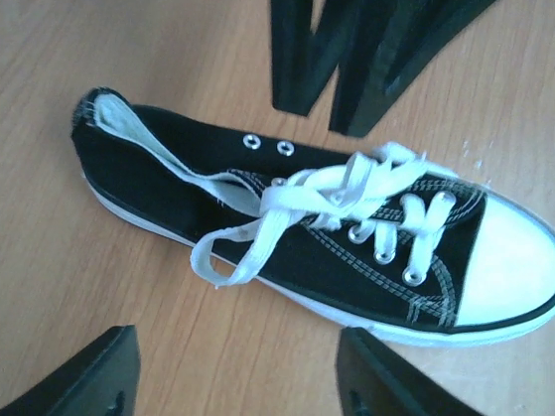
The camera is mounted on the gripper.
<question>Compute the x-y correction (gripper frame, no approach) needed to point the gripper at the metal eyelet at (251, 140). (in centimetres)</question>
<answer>About 0.7 centimeters to the right and 2.1 centimeters up.</answer>
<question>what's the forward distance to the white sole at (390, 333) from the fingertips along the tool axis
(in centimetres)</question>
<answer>7.6 centimeters along the approach axis.</answer>
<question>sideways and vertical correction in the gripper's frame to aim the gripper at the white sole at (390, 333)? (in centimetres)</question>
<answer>To line the gripper up with the white sole at (390, 333) in its own frame, it should move 7.5 centimeters to the right and 6.3 centimeters down.</answer>
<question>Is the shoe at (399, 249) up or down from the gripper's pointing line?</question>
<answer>To aim directly at the shoe at (399, 249), the end effector must shift, in its own frame, down.</answer>
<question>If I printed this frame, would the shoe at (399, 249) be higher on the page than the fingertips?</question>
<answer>Yes.</answer>
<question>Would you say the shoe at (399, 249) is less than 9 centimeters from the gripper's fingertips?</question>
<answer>no</answer>
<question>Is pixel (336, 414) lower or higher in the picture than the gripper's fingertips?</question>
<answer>Pixel (336, 414) is lower in the picture.</answer>
